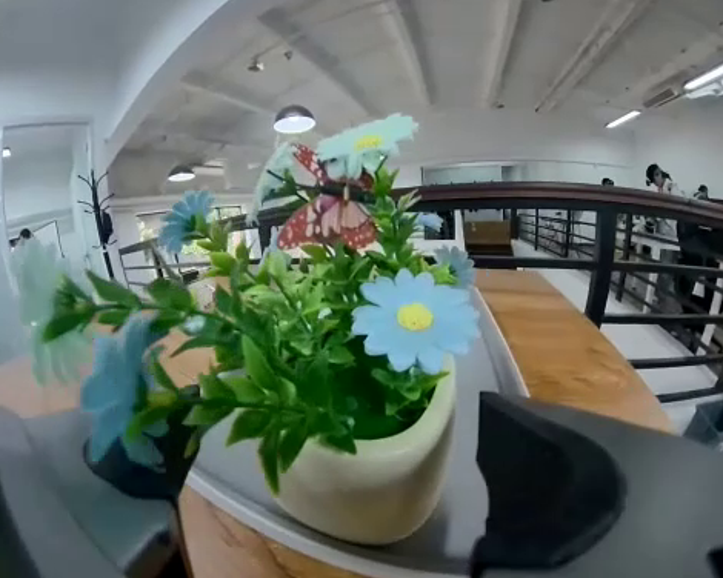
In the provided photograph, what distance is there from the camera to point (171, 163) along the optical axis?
4.162 metres

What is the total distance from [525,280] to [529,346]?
0.992 feet

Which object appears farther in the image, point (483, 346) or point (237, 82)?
point (237, 82)

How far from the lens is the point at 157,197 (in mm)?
4008

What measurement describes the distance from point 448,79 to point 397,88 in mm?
1119

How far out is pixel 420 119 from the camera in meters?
5.121

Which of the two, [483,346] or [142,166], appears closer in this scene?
[483,346]

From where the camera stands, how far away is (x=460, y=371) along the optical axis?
219 mm

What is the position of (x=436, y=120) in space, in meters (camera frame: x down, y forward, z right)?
(-4.240, 5.050, 1.975)

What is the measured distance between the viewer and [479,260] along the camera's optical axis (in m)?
0.740

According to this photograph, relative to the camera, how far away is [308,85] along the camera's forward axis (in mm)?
3541

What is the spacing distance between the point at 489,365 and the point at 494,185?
2.122 feet

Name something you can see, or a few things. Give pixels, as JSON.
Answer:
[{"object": "cream pot", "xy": [354, 469]}]

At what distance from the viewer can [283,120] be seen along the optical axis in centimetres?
236.0

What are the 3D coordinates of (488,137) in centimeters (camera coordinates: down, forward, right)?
(-378.4, 494.6, 328.8)

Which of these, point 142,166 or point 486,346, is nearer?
point 486,346

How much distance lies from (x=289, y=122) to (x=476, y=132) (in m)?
4.933

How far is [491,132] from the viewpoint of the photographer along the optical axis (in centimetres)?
486.3
